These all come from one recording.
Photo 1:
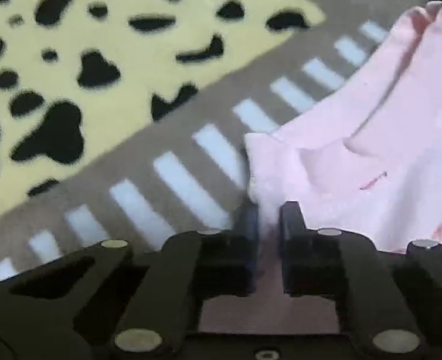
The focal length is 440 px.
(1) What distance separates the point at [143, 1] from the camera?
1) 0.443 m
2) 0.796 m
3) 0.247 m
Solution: 3) 0.247 m
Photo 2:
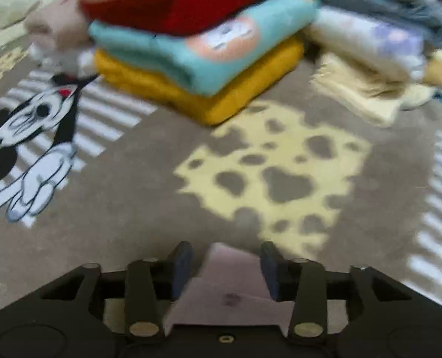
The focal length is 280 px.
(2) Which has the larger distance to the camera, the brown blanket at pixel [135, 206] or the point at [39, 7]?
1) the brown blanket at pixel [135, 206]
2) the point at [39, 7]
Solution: 2) the point at [39, 7]
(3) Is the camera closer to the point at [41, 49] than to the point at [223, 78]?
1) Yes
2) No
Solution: 2) No
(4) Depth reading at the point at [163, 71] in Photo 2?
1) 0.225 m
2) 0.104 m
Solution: 1) 0.225 m
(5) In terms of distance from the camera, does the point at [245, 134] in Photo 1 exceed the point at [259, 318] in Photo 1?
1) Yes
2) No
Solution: 1) Yes
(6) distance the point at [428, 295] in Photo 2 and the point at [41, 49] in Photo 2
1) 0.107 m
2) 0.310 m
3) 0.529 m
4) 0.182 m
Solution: 3) 0.529 m
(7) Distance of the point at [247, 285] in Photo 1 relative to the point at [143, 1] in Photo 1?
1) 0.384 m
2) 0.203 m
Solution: 2) 0.203 m
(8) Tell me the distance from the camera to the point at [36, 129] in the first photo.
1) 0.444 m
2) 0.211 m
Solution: 2) 0.211 m
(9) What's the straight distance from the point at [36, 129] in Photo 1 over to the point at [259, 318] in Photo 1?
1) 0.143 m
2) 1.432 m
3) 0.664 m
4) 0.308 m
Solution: 1) 0.143 m
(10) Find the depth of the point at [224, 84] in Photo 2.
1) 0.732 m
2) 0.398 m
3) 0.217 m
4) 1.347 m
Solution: 3) 0.217 m
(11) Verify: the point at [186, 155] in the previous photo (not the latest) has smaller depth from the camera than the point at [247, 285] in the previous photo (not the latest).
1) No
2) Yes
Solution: 1) No
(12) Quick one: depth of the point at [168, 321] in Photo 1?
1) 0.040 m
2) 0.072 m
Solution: 2) 0.072 m
